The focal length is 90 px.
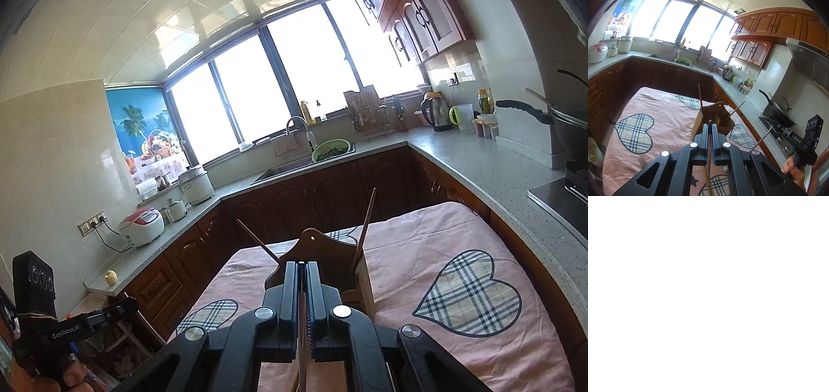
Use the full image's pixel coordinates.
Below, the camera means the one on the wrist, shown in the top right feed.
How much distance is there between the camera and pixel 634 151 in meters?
0.229

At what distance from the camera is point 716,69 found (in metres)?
2.110

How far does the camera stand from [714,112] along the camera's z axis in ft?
1.382

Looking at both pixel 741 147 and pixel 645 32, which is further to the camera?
pixel 645 32

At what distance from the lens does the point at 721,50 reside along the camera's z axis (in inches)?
80.41

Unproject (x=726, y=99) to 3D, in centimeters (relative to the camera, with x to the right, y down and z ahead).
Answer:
(23.8, -3.3, 127.9)

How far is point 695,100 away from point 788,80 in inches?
42.54

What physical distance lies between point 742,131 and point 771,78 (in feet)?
2.739

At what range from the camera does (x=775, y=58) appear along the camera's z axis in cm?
89.0

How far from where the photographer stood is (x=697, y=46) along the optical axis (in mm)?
1861

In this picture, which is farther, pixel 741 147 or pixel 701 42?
pixel 701 42

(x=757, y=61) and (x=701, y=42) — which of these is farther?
(x=701, y=42)

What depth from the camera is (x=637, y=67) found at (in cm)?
119.7

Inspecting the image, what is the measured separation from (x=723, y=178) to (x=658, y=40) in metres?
2.309

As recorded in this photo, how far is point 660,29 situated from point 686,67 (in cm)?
116.9

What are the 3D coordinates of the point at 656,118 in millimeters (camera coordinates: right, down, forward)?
(-258, 78, 421)

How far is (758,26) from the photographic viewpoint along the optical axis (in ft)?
3.377
